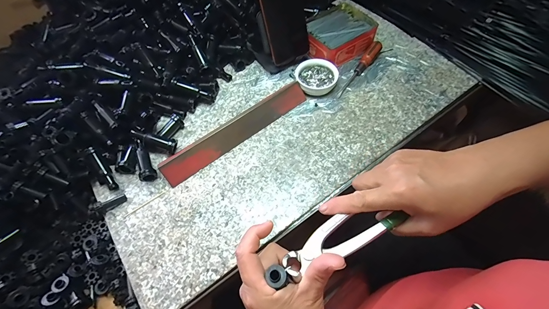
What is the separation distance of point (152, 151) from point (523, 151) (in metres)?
0.453

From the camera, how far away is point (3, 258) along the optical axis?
1.070 feet

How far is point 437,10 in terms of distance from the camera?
0.537 meters

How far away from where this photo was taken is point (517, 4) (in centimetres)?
47.5

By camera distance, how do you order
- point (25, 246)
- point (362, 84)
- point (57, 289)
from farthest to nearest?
point (362, 84) → point (25, 246) → point (57, 289)

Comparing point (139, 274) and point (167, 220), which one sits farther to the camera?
point (167, 220)

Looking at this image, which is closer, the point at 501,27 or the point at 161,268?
the point at 161,268

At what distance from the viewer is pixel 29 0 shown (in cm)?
50.5

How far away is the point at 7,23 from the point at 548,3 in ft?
3.243

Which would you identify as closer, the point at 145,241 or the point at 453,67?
the point at 145,241

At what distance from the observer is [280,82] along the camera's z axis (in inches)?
19.37

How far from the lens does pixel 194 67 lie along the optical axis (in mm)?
465

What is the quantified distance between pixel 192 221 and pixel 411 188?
271mm

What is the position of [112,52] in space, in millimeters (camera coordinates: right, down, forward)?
(-280, -176, 458)

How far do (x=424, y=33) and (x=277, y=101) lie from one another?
14.03 inches

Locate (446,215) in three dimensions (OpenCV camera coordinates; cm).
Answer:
(15.2, 5.3, 23.0)

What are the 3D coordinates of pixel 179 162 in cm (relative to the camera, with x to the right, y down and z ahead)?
(-13.8, 1.2, 38.3)

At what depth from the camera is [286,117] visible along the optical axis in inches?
17.60

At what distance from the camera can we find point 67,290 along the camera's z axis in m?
0.326

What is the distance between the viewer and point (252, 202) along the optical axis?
36.8cm

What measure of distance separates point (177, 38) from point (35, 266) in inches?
15.96

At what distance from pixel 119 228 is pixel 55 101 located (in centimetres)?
22.8

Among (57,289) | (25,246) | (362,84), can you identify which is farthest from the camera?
(362,84)
